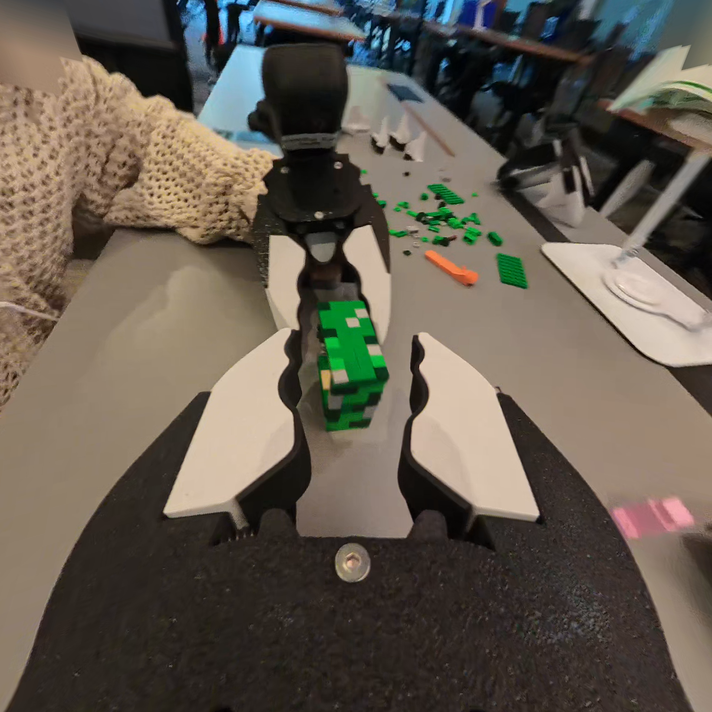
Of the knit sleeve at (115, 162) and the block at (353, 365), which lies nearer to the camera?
the block

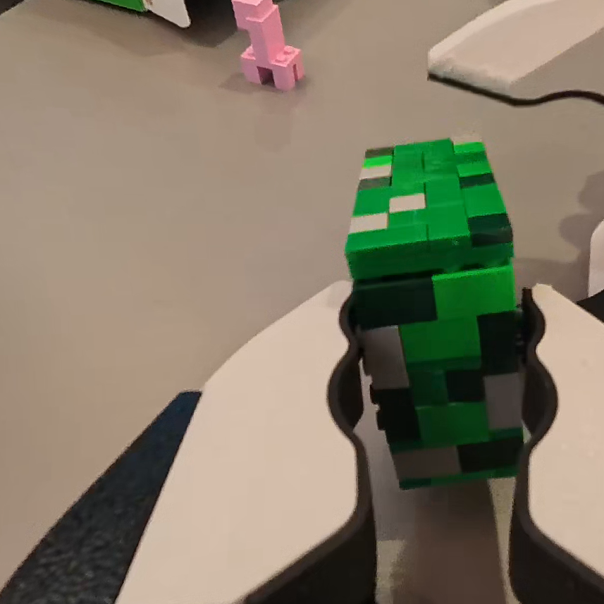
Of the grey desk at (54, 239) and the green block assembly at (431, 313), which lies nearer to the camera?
the green block assembly

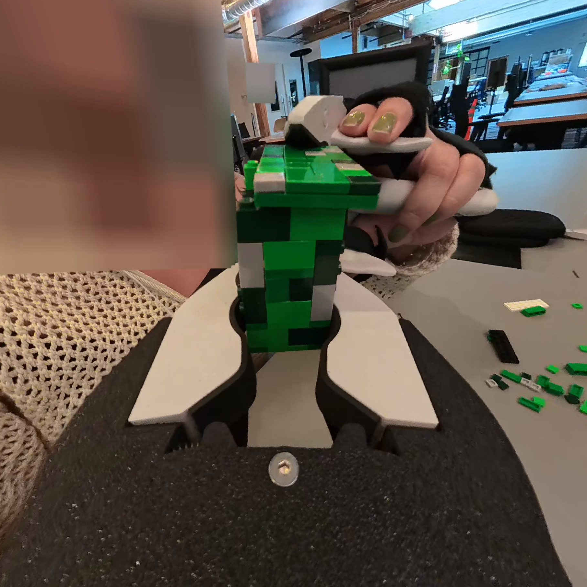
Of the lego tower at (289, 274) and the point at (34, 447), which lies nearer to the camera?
the lego tower at (289, 274)

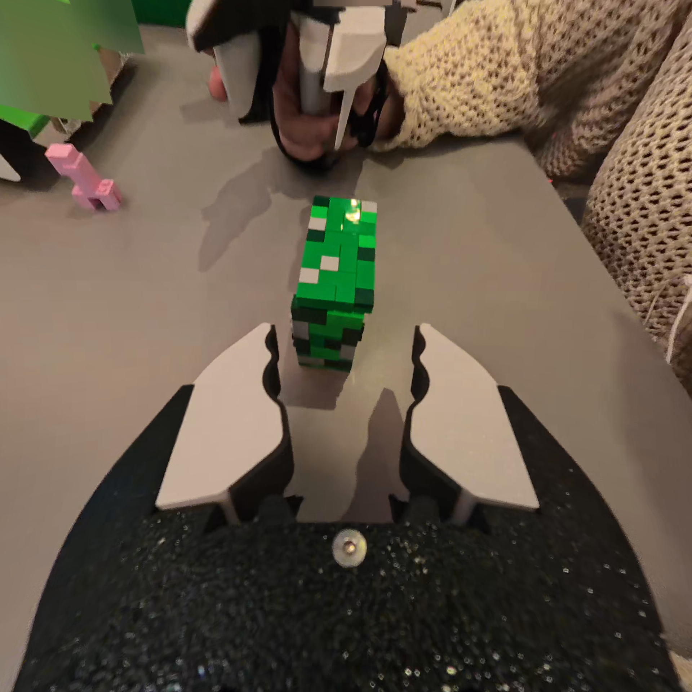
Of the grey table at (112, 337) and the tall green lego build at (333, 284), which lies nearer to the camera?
the tall green lego build

